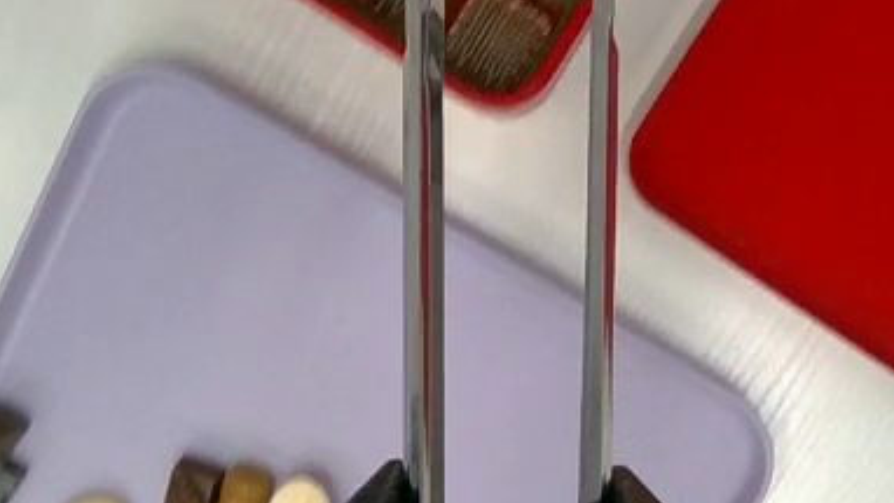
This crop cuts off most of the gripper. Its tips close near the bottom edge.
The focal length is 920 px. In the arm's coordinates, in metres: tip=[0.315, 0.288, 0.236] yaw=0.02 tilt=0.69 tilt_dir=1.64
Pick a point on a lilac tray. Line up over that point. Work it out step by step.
Lilac tray: pixel (200, 295)
Spot straight below the gripper: (537, 315)
Offset right in the picture ≈ -0.137 m
Offset up in the picture ≈ 0.007 m
Picture right, in the arm's axes = (cos(yaw), sin(yaw)) = (cos(0.02), sin(0.02)) = (1.000, 0.020)
Picture up, in the arm's axes = (-sin(yaw), cos(yaw)) = (-0.020, 1.000)
Move = offset right × picture right + offset up × picture up = -0.137 × (1.000, 0.020) + 0.007 × (-0.020, 1.000) = (-0.137, 0.004) m
Target = tip + move = (0.315, 0.288) + (-0.137, 0.004) = (0.178, 0.292) m
Length of the move = √((-0.137)² + 0.004²) = 0.137 m
Lined up before moving (within 0.02 m)? 0.137 ≥ 0.02, so no
